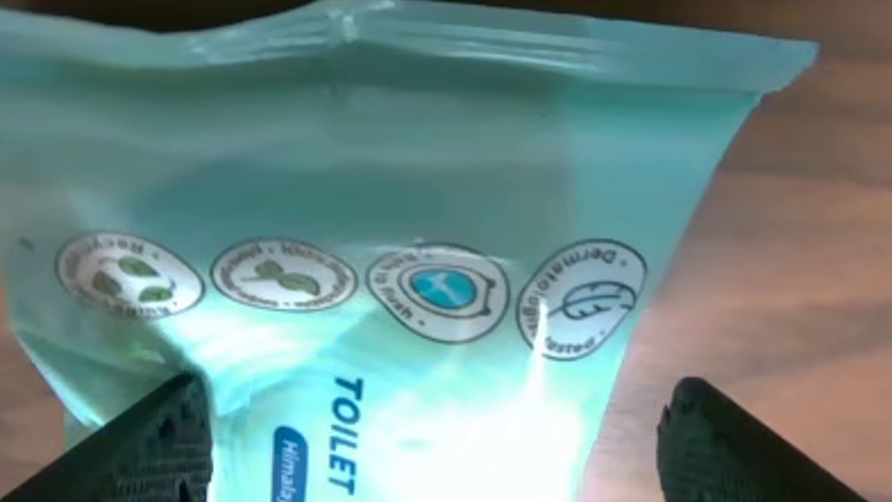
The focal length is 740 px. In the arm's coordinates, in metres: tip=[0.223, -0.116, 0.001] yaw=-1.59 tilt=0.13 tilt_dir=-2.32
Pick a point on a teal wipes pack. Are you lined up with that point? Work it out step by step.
Teal wipes pack: at (343, 201)
Spot straight below the gripper: (429, 416)
Offset right in the image: about -0.009 m
Offset up in the image: about 0.036 m
Image right, in the arm's axes = (cos(yaw), sin(yaw)) = (cos(-1.59), sin(-1.59)) = (-0.019, -1.000)
Image up, in the arm's axes = (-sin(yaw), cos(yaw)) = (1.000, -0.019)
Move = offset right * image right + offset up * image up = -0.009 * (-0.019, -1.000) + 0.036 * (1.000, -0.019) = (0.036, 0.008) m
New position = tip + move = (0.223, -0.116) + (0.036, 0.008) = (0.259, -0.108) m
Distance to move = sqrt(0.036^2 + 0.008^2) = 0.037 m
Lined up (within 0.02 m)? 0.037 >= 0.02, so no
